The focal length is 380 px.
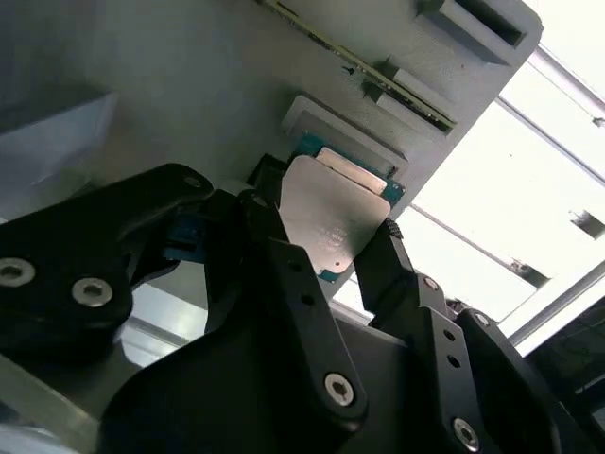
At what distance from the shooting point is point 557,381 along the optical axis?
1.16 metres

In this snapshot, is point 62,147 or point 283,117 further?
point 283,117

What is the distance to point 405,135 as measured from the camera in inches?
6.61

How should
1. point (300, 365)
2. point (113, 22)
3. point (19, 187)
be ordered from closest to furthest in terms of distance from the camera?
point (300, 365)
point (19, 187)
point (113, 22)

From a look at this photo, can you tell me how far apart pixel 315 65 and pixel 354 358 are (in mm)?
121

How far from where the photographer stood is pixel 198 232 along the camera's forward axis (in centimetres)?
10.6

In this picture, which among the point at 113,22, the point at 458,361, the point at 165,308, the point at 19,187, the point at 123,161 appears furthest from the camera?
the point at 165,308

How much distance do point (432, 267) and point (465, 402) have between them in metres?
0.14

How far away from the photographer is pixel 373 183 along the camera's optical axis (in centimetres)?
14.2

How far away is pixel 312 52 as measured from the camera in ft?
0.50

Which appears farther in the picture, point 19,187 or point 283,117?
point 283,117

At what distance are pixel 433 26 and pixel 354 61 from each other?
3.8cm

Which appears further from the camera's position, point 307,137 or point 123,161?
point 123,161

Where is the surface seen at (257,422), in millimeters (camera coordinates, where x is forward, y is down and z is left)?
(62, 33, 7)

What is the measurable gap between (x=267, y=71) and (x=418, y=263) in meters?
0.13

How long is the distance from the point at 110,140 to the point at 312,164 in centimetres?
10.1

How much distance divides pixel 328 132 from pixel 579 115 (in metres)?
0.12

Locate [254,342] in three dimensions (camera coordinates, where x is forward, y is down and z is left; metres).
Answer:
(0.075, 0.024, 0.009)

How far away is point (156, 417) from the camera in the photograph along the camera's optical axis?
55 mm

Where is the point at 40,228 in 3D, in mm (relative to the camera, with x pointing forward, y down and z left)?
(70, 1, 49)

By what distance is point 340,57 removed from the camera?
15.3 centimetres

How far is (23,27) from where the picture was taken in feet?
0.49

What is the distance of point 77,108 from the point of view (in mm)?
140
